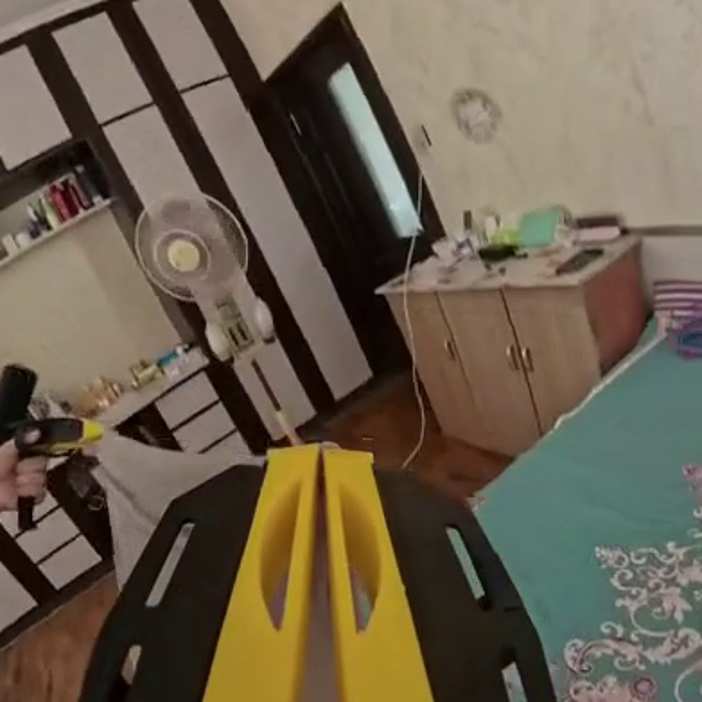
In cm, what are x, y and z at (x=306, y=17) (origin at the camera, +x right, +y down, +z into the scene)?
(-19.9, -177.4, 241.8)

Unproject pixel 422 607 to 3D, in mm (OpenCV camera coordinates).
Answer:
(12, 40, 73)

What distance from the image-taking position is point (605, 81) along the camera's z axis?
1.471 m

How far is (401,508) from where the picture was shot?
9.5cm

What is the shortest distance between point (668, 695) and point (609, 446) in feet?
2.360

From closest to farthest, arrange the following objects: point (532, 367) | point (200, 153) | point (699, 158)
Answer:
point (699, 158) < point (532, 367) < point (200, 153)

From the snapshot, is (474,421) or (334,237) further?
(334,237)

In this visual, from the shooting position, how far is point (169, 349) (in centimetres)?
323.5

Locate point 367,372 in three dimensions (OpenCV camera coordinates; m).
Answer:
(0.114, 0.146, 3.579)

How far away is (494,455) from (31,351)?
9.066 feet

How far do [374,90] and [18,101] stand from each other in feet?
6.235

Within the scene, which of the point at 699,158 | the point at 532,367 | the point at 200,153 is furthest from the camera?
the point at 200,153

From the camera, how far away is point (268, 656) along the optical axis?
6.3cm

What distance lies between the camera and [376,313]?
11.223 feet

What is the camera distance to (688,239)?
1.504 m

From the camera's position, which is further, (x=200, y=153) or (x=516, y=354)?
(x=200, y=153)

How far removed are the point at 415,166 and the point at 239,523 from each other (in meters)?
2.569

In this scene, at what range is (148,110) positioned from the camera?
105.95 inches

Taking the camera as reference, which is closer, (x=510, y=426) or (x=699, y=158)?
(x=699, y=158)

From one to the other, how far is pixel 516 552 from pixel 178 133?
283.1 centimetres

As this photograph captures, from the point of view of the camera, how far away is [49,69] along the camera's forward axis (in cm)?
236.4

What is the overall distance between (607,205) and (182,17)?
263.4cm

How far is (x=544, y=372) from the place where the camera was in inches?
71.98
